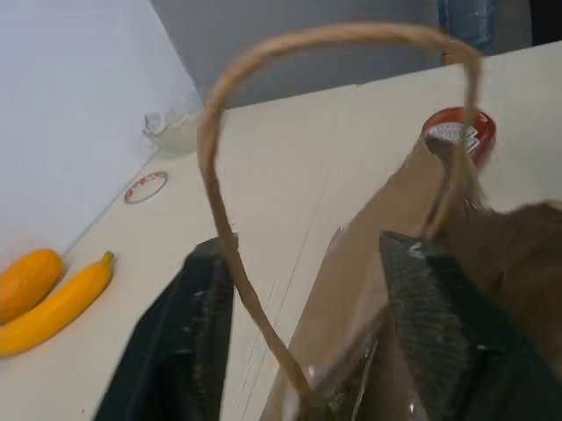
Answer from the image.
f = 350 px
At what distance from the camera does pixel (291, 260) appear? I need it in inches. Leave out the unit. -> 14.2
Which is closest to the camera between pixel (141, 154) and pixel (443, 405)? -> pixel (443, 405)
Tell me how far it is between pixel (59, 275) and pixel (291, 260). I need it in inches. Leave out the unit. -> 14.6
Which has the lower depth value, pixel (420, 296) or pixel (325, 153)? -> pixel (420, 296)
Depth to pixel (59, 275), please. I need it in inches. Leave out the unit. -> 20.0
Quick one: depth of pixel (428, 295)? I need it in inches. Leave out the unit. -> 2.8
